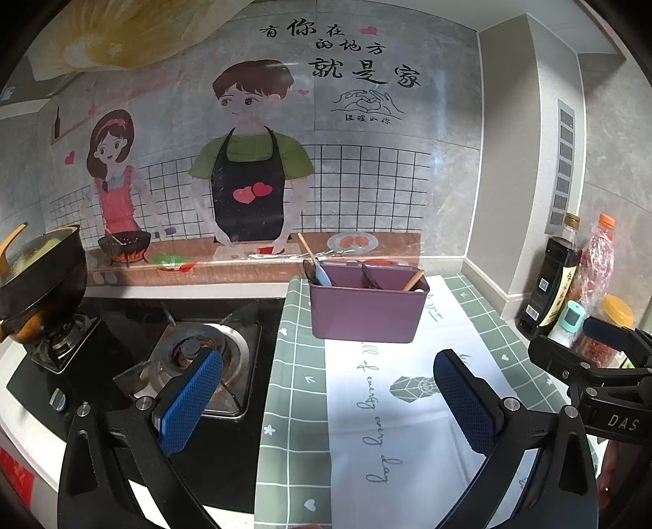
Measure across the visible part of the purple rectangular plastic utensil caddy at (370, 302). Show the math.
Real size ≈ 18.0 cm
Edges: (310, 299), (423, 305)
Apparent size = √((423 − 310)² + (305 − 299)²) = 113 px
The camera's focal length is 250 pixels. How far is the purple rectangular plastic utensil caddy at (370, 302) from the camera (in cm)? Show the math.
Depth = focal length × real size / apparent size = 250 × 18.0 / 113 = 39.8 cm
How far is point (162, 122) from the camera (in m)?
0.392
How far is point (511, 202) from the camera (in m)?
0.406
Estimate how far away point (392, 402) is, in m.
0.310
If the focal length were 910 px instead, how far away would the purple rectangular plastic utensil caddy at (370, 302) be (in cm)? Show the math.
Depth = focal length × real size / apparent size = 910 × 18.0 / 113 = 145.0 cm
